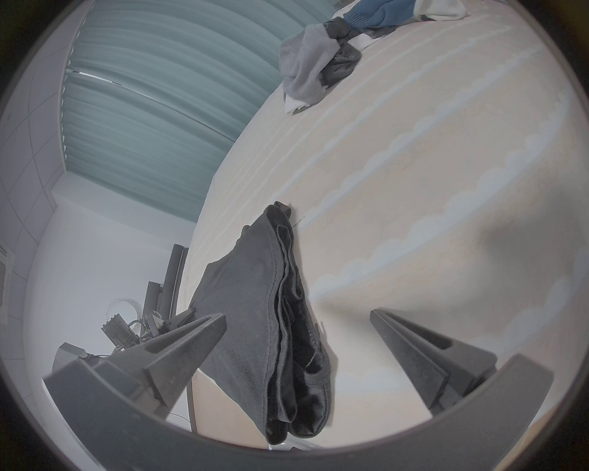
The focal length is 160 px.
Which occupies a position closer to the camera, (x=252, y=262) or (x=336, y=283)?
(x=336, y=283)

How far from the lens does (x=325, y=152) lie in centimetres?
18.2

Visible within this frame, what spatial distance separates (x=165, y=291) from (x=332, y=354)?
2.51m

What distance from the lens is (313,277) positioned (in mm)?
137

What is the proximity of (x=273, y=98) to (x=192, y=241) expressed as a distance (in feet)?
3.28

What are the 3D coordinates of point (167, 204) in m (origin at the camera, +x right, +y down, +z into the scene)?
(-1.893, -0.471, 1.966)

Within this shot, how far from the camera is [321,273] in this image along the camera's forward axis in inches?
5.23

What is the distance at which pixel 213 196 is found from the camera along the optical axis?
851 mm

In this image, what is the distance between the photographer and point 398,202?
3.91 inches

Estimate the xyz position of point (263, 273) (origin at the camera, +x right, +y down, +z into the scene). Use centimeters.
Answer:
(-3.3, 4.1, 16.8)

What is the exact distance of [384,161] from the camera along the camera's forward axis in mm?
117

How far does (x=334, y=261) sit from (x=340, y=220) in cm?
3.6

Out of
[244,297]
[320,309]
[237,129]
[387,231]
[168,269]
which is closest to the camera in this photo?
[387,231]

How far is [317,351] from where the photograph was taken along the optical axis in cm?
10.0

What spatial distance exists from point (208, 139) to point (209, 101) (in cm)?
37.7

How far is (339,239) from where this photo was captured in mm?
130

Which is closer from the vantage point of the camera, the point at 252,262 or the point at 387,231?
the point at 387,231

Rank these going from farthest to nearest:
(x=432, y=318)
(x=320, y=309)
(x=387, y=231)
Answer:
(x=320, y=309) > (x=387, y=231) > (x=432, y=318)

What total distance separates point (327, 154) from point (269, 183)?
12.8 cm

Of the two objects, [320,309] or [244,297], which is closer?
[320,309]

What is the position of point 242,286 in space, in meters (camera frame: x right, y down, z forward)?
(-0.068, 0.066, 0.197)

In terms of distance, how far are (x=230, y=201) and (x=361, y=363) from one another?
482mm

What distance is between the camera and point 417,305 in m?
0.07
